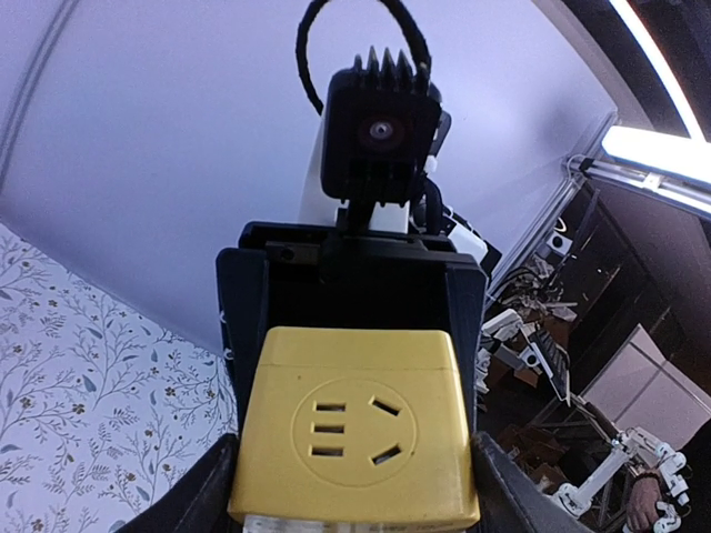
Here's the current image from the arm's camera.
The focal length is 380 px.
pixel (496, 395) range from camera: 3533 mm.
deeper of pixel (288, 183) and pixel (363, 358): Pixel (288, 183).
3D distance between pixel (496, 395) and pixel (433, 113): 3984 mm.
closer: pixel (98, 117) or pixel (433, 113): Pixel (433, 113).
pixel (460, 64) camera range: 620 mm.
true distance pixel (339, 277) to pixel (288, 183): 527 mm.
